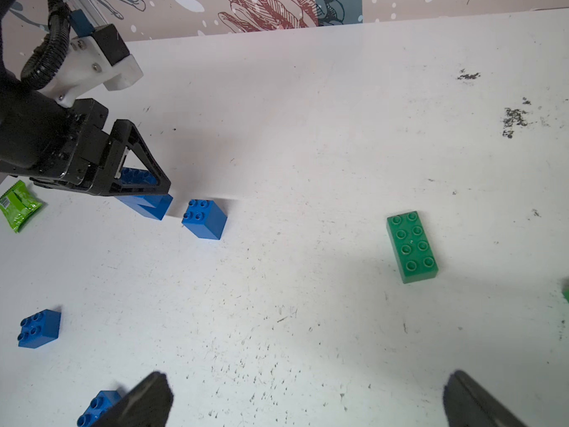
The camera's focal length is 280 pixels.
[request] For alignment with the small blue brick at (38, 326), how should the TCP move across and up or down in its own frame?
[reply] It's 31.8 cm left and 15.9 cm down in the gripper's frame.
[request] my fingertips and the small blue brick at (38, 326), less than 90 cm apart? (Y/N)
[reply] Y
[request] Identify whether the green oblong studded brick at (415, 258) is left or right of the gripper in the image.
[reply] Right, that's it.
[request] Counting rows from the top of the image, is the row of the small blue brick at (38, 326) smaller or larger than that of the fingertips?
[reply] The row number is smaller for the small blue brick at (38, 326).
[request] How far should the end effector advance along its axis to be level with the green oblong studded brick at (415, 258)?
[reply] Still 16.9 cm.
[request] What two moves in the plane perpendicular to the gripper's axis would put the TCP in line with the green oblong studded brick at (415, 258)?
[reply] Move 10.4 cm right and 6.1 cm down.
